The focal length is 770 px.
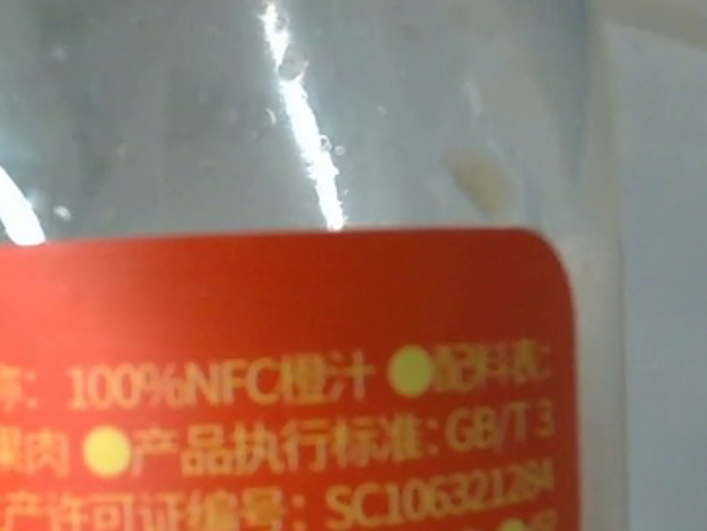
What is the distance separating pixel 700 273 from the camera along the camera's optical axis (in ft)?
1.319

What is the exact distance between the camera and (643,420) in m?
0.354

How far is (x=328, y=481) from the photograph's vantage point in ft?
0.147

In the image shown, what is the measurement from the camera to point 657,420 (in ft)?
1.159

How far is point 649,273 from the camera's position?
40.6 centimetres

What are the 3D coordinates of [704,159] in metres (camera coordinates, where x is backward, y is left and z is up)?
(-0.452, -0.189, 0.056)

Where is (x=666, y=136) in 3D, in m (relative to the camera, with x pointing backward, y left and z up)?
(-0.467, -0.175, 0.072)

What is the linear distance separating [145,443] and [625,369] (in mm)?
360

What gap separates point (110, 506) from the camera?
0.043m

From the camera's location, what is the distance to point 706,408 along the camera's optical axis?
35.4 centimetres

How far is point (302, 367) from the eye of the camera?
45 mm

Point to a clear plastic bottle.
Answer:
(220, 510)
